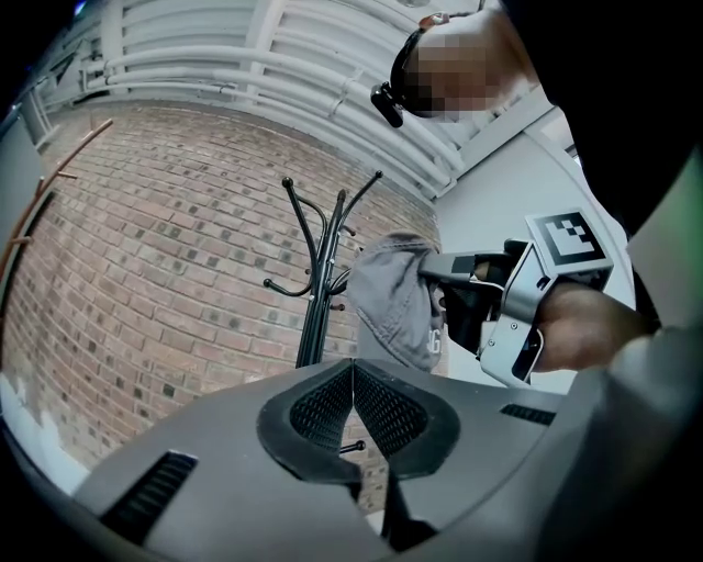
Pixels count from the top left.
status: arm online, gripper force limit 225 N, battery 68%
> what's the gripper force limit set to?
The gripper force limit is 225 N.
> Depth estimate for the cap at pixel (401,295), please.
17.6 cm
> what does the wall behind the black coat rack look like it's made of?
It looks like it's made of bricks.
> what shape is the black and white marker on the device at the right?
Square
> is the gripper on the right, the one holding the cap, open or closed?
Closed on the cap
